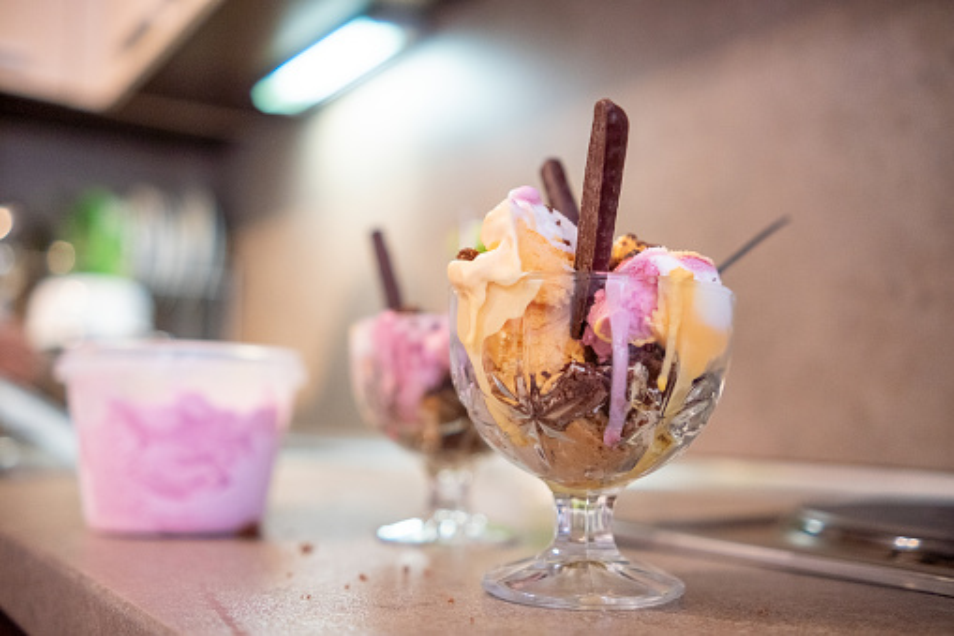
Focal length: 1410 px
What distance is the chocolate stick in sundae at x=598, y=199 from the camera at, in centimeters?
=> I'd estimate 51.6 centimeters.
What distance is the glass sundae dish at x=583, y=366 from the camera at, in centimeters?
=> I'd estimate 51.5 centimeters.
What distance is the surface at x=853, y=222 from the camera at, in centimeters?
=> I'd estimate 79.7 centimeters.
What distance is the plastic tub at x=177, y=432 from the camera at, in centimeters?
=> I'd estimate 71.3 centimeters.
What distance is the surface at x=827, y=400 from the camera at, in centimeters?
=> I'd estimate 81.8 centimeters.
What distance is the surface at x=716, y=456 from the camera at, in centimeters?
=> I'd estimate 92.4 centimeters.
